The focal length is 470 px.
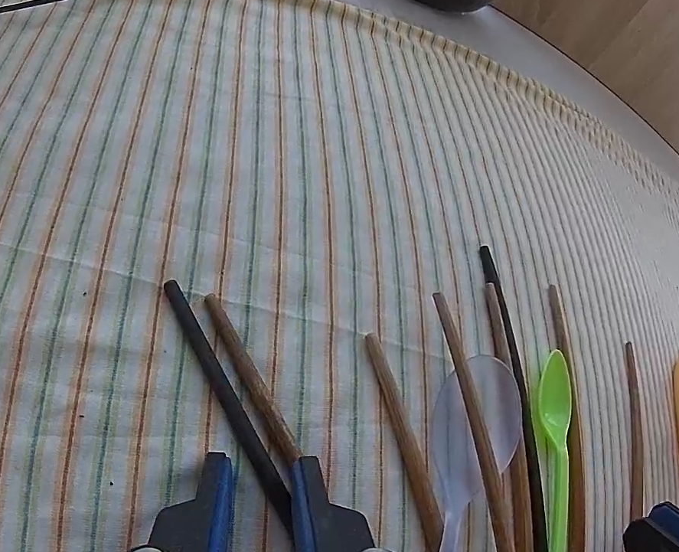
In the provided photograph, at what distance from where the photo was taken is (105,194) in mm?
138

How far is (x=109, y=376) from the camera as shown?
11.4 centimetres

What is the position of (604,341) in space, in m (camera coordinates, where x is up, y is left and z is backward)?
(-0.029, -0.146, -0.227)

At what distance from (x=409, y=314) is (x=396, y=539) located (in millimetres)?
78

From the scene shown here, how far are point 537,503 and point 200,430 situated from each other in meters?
0.130

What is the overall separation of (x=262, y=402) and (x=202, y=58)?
15.0 centimetres

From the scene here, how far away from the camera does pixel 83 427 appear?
0.344ft

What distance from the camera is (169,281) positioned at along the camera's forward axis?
0.134 meters

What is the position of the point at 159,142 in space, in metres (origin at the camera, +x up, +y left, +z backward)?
(0.050, 0.062, -0.157)

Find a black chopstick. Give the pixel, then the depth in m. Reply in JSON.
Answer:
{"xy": [218, 388], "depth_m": 0.125}

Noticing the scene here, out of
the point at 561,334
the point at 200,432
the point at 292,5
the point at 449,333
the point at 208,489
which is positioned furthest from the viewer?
the point at 292,5

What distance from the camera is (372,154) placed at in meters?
0.202

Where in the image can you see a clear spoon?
(454, 436)

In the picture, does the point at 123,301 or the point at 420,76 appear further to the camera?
the point at 420,76

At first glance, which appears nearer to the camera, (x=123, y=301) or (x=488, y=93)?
(x=123, y=301)

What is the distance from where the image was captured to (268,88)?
194 millimetres

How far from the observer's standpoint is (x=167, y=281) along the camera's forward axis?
134mm

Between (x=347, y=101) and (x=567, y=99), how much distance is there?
0.805ft

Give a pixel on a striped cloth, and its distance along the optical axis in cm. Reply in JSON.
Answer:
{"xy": [103, 189], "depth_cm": 13.9}

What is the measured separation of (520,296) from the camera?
205mm
